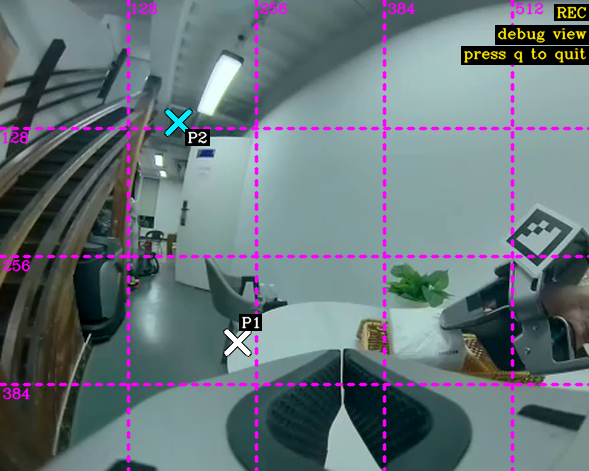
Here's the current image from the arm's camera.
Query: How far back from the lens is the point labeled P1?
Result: ~0.37 m.
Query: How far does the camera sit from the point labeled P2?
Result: ~3.21 m.
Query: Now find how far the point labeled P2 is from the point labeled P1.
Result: ~4.09 m.
